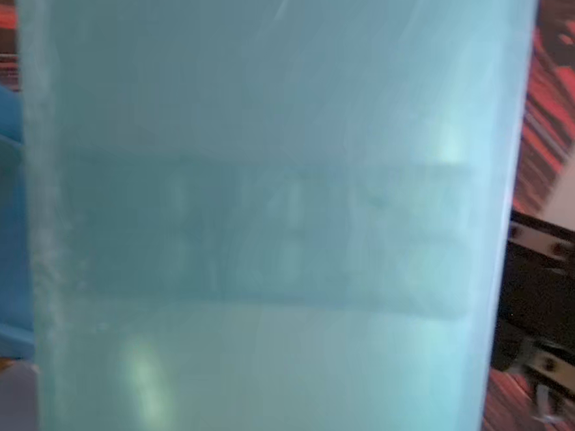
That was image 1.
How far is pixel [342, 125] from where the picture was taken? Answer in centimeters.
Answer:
I'd estimate 5.7 cm.
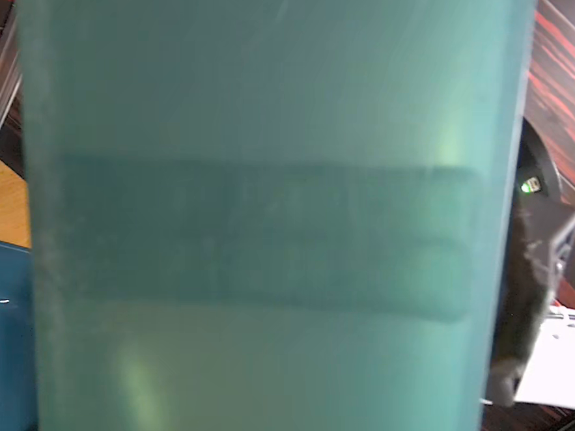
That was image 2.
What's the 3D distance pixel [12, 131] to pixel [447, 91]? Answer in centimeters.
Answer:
They're about 75.2 cm apart.
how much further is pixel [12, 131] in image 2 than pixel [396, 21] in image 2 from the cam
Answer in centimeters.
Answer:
By about 59.4 cm.
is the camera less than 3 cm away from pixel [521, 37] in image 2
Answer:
No
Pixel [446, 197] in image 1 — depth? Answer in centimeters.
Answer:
That's 5.9 cm.
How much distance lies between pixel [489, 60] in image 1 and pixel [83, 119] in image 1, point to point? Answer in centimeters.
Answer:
My estimate is 5.0 cm.
